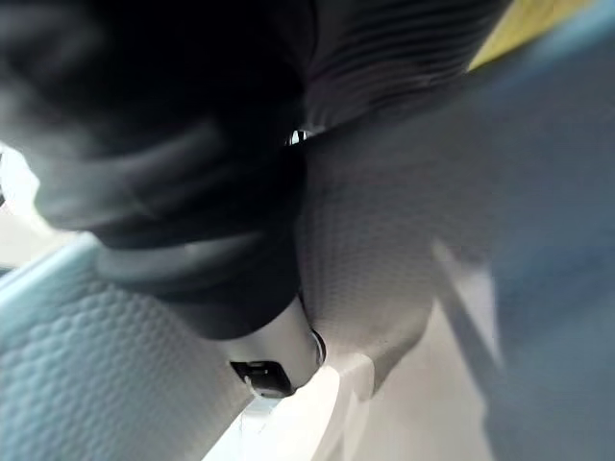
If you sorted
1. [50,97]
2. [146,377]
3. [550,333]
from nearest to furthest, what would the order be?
1. [50,97]
2. [146,377]
3. [550,333]

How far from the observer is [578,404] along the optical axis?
3.64 inches

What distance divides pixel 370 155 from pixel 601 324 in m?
0.084

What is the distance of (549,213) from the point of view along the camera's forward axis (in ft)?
0.242

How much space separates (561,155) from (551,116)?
11 millimetres

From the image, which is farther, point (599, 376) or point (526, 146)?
point (599, 376)

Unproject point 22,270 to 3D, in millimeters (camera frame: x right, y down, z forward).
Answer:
(-48, 5, 49)

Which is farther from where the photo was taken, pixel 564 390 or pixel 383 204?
pixel 564 390

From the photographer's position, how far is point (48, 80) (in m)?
0.026

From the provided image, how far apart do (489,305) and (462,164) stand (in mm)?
48

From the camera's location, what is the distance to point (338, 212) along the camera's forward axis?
0.067 meters

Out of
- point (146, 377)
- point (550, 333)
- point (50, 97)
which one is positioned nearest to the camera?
point (50, 97)

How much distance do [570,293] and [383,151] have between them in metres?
0.070

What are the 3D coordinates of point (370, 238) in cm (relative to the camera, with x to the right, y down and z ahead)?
(1.8, -0.1, 7.4)

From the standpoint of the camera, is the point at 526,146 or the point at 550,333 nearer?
the point at 526,146

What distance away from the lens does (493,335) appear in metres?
0.092

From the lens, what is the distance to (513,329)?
89 millimetres

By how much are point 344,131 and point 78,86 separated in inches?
1.75

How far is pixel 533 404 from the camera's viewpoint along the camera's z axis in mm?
97

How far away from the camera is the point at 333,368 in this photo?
0.105 m

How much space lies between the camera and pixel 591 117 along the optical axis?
6.0cm

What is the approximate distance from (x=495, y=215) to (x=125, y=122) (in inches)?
3.27

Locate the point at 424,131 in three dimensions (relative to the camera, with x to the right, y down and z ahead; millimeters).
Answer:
(26, -24, 61)
